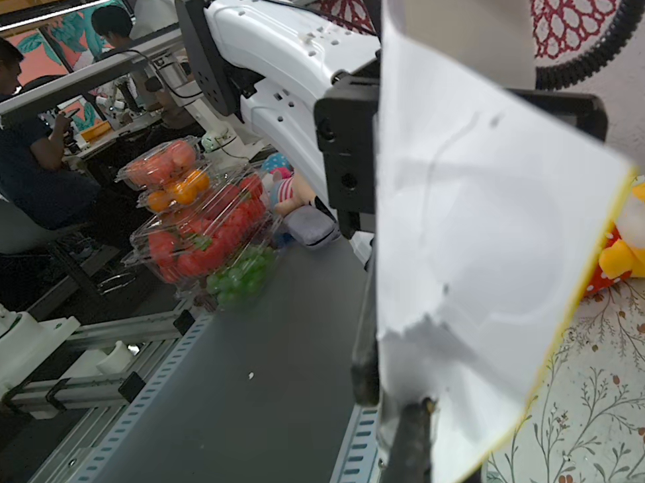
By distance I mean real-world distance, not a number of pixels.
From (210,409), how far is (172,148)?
1.228ft

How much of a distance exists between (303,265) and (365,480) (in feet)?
1.333

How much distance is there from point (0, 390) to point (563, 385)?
2.896 ft

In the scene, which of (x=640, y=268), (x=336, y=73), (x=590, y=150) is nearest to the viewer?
(x=590, y=150)

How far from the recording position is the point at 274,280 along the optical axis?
80.2cm

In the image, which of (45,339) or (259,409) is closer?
(259,409)

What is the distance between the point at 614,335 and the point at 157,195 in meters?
0.668

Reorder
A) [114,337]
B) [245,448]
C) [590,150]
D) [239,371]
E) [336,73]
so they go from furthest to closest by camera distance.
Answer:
1. [114,337]
2. [239,371]
3. [245,448]
4. [336,73]
5. [590,150]

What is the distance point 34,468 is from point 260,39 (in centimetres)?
69.4

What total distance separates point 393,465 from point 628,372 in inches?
15.28

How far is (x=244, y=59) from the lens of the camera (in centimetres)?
38.7

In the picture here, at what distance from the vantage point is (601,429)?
34.3 centimetres

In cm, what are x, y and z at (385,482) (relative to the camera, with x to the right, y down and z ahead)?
(1.1, 3.7, 7.8)

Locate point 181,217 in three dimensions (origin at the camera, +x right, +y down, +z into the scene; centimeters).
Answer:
(-20.6, -4.0, 76.0)

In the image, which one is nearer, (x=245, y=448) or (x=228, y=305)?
(x=245, y=448)

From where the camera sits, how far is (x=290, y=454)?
0.507 meters

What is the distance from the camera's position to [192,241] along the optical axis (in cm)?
74.4

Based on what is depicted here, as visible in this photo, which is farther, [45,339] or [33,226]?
[33,226]

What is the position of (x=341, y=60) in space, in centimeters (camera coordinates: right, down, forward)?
(1.4, -11.8, 30.2)

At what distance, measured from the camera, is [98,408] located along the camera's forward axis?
0.774 metres

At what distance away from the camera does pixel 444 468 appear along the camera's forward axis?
0.074m

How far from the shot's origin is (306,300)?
708 millimetres

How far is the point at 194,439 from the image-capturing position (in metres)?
0.606
